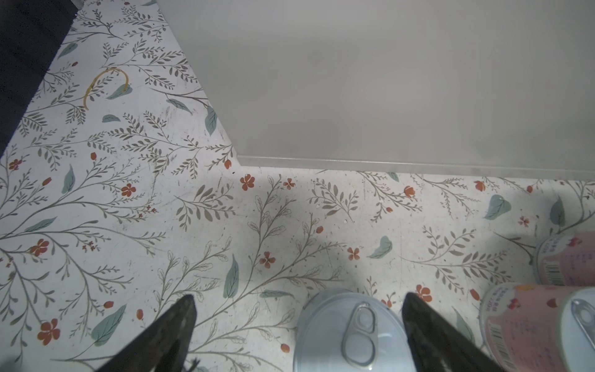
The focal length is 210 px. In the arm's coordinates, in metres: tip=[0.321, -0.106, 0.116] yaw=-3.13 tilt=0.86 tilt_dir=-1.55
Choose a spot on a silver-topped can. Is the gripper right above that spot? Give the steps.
Silver-topped can: pixel (354, 332)
Where the gripper would land: (296, 293)
Error right in the image ≈ 0.036 m
Error up in the image ≈ -0.018 m
Image right, in the arm's axes = (cos(yaw), sin(yaw)) = (cos(-3.13), sin(-3.13)) = (-1.000, -0.012)
Image up, in the arm's axes = (-sin(yaw), cos(yaw)) = (0.012, -1.000)
Move = error right × image right + error up × image up = 0.036 × (-1.000, -0.012) + (-0.018) × (0.012, -1.000) = (-0.036, 0.018) m
New position = tip + move = (0.321, -0.106) + (-0.036, 0.018) = (0.285, -0.088) m
Length of the move = √((-0.036)² + 0.018²) = 0.040 m
Lined up (within 0.02 m)? 0.040 ≥ 0.02, so no
